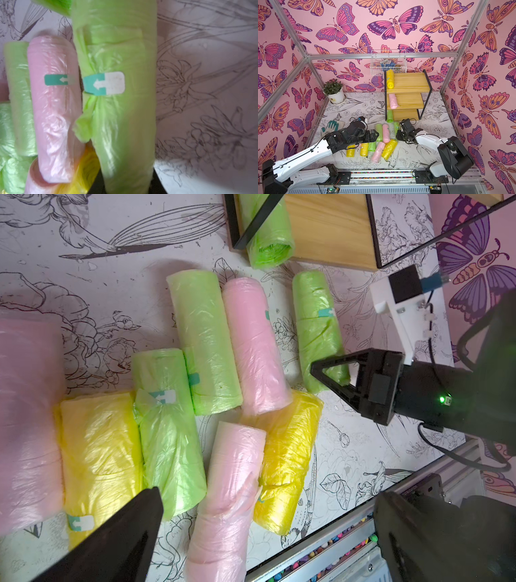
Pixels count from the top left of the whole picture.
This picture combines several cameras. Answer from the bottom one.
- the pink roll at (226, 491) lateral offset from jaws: left 4.1 centimetres
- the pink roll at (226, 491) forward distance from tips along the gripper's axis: 8.4 centimetres
